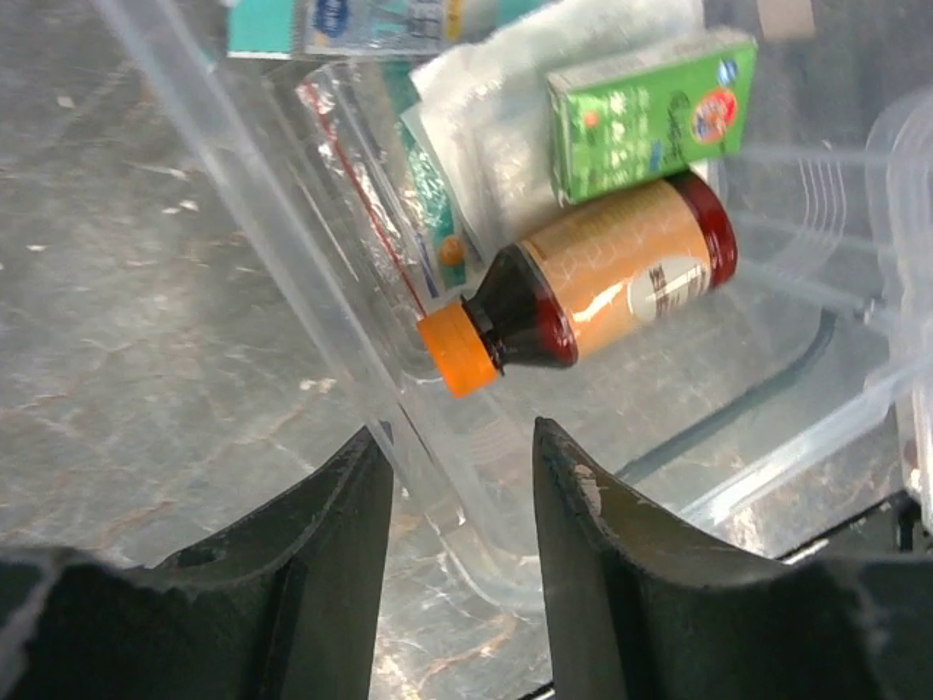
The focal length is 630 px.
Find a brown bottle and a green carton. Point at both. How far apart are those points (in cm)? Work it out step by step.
Brown bottle: at (601, 285), depth ≈ 17.7 cm
Green carton: at (649, 115), depth ≈ 17.3 cm
Offset across the image ≈ 4.8 cm
Depth offset = 17.7 − 17.3 = 0.4 cm
Total distance = √(offset across the image² + depth offset²) = √(4.8² + 0.4²) = 4.8 cm
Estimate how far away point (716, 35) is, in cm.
17.8
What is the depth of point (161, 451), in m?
0.229
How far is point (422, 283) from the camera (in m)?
0.224
